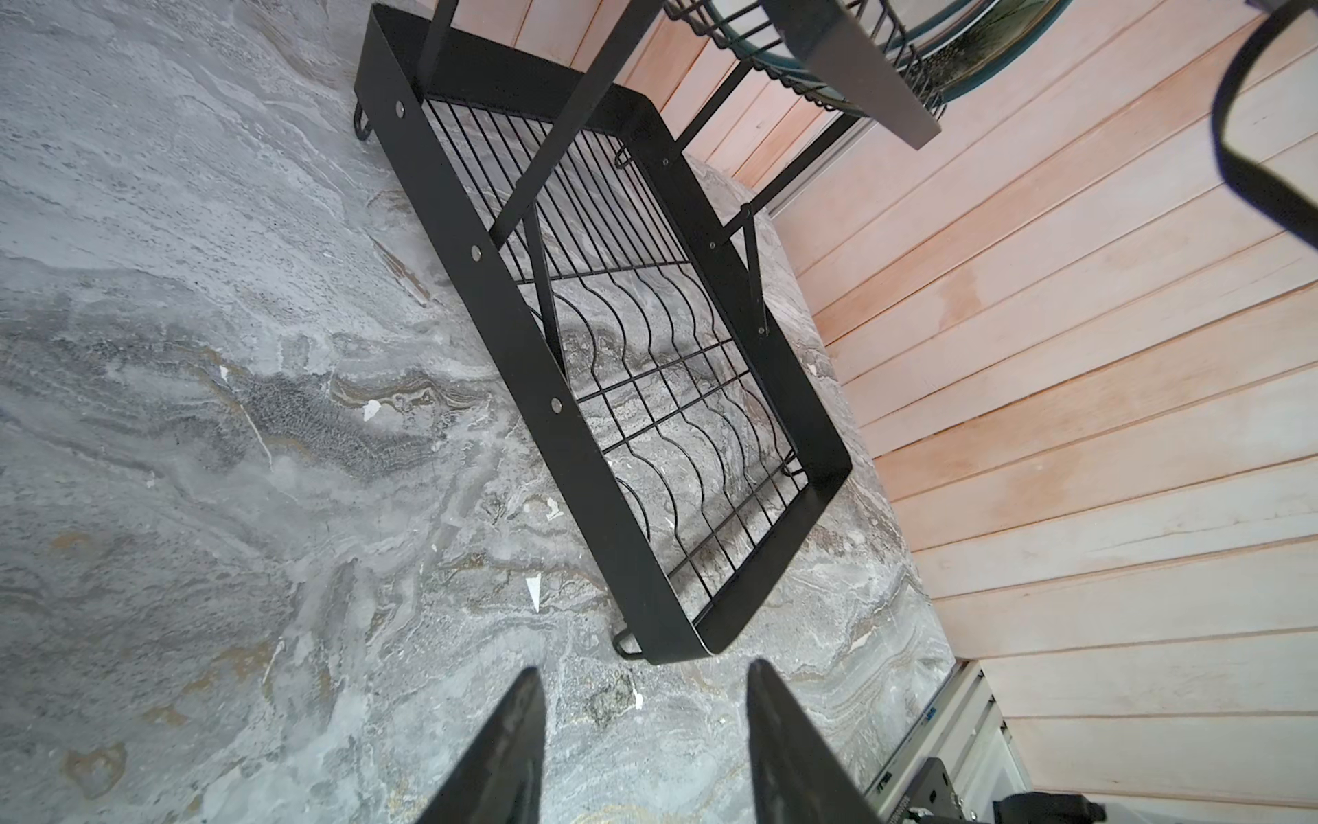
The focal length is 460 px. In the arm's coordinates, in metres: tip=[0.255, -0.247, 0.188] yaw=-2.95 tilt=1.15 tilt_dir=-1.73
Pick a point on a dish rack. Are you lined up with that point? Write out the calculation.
Dish rack: pixel (570, 443)
Where the gripper would land if lowered vertically: (406, 722)
Offset right in the image ~ 0.040 m
Offset up in the image ~ 0.124 m
Image right, in the arm's axes = (cos(yaw), sin(yaw)) = (cos(-2.95), sin(-2.95)) = (-0.982, -0.190)
Image up, in the arm's axes = (-sin(yaw), cos(yaw)) = (0.190, -0.982)
Move = offset right * image right + offset up * image up = 0.040 * (-0.982, -0.190) + 0.124 * (0.190, -0.982) = (-0.016, -0.129) m
New position = tip + move = (0.255, -0.247) + (-0.016, -0.129) = (0.239, -0.376) m
Distance to move = sqrt((-0.016)**2 + (-0.129)**2) = 0.130 m
Lined up (within 0.02 m)? 0.130 >= 0.02, so no
